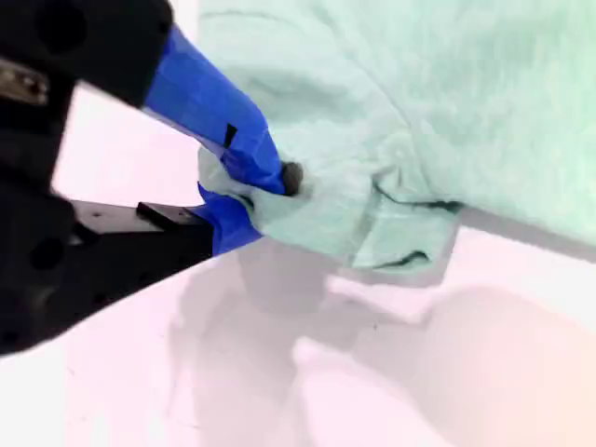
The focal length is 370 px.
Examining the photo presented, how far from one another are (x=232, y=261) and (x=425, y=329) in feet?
0.274

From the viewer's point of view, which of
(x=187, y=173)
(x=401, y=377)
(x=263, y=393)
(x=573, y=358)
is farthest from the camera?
(x=187, y=173)

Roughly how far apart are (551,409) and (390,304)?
0.149 feet

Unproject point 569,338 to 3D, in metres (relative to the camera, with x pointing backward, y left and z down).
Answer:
(-0.084, -0.062, 0.026)

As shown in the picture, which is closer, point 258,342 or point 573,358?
point 573,358

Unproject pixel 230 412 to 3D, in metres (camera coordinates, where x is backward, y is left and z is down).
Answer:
(-0.150, 0.029, 0.076)

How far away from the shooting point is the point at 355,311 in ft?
0.388

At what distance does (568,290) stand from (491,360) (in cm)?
2.6

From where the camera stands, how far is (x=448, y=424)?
0.327 feet

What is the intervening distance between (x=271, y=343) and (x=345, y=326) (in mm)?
34

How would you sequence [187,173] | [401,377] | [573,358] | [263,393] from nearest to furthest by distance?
[573,358] < [401,377] < [263,393] < [187,173]

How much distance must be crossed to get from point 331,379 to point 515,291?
6.4cm

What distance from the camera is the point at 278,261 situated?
14.0 cm

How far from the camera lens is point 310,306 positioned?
0.129 meters

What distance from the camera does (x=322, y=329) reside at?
4.95 inches

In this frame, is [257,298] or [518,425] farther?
[257,298]

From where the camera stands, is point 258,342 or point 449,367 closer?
point 449,367

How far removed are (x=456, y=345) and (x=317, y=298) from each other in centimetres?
4.7

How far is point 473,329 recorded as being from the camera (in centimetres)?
9.7

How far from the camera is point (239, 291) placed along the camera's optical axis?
152mm

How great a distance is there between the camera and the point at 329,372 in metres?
0.123

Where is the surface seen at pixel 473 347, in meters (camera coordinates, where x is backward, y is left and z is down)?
(-0.097, -0.046, 0.032)

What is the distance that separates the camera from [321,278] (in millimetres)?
127
